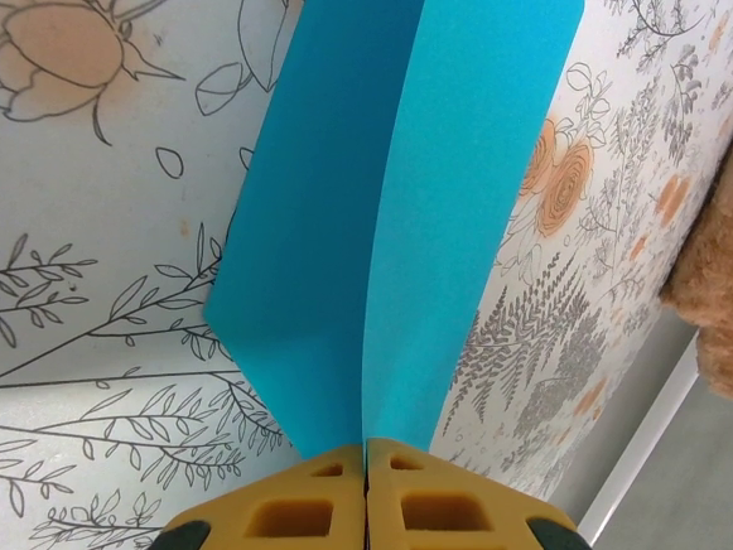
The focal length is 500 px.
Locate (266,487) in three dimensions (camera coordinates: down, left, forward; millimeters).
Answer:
(31, 15, 72)

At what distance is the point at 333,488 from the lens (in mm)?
72

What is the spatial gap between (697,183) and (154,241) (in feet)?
1.386

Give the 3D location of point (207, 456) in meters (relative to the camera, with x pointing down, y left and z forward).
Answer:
(0.044, 0.038, 0.118)

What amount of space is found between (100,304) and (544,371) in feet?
0.920

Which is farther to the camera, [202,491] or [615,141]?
[615,141]

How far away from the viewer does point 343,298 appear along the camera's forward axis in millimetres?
77

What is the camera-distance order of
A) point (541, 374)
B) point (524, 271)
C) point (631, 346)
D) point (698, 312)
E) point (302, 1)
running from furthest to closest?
point (631, 346) → point (698, 312) → point (541, 374) → point (524, 271) → point (302, 1)

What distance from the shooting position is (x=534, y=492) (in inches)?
19.98

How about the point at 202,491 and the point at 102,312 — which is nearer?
the point at 102,312

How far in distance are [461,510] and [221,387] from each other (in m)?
0.062

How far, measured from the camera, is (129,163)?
0.075m

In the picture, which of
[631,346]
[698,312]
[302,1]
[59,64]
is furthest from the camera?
[631,346]

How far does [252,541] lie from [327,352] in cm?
3.0

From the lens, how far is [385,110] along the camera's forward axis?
7.3 cm

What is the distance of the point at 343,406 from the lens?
83 millimetres

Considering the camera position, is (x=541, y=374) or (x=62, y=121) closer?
(x=62, y=121)

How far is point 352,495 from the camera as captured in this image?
69 mm

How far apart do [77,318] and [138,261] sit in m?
0.013

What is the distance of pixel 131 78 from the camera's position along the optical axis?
7.0cm

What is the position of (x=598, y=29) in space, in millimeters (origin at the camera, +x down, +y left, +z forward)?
(-79, -75, 162)

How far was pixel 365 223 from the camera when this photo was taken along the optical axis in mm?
74

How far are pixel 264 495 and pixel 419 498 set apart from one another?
2.2cm
